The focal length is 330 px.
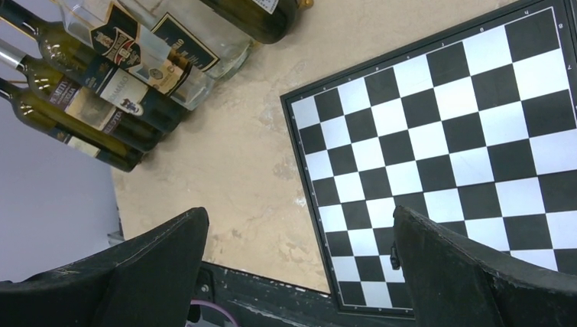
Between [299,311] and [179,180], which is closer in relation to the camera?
[299,311]

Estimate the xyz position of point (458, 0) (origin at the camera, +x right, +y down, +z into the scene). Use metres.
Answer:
(0.173, -0.165, 0.332)

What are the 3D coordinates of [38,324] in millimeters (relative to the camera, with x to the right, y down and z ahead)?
(-52, 34, 70)

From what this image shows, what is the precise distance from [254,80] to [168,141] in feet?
0.819

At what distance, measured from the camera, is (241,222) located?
0.574 meters

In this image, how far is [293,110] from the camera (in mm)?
448

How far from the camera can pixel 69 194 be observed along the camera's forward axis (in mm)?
792

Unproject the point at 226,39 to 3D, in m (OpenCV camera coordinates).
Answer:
(-0.079, -0.158, 0.431)

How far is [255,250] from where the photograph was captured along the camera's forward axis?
565 millimetres

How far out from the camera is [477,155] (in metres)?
0.327

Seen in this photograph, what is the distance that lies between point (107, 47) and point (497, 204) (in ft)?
1.670

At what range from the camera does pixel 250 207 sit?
55.5 cm

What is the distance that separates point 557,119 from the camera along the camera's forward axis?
28.5 cm

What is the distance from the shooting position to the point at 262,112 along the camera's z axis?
1.659ft

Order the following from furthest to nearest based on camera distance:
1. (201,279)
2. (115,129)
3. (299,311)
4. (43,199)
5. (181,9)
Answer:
(43,199) > (201,279) > (115,129) > (299,311) > (181,9)

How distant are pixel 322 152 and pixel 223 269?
331 mm

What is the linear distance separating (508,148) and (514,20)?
0.116m

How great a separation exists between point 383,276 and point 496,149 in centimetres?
20.0

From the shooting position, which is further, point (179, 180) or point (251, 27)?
point (179, 180)

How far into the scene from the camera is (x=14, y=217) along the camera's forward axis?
2.317 ft

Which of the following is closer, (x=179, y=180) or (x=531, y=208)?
(x=531, y=208)

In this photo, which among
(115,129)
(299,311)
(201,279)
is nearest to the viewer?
(299,311)

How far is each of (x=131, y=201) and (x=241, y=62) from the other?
493 millimetres
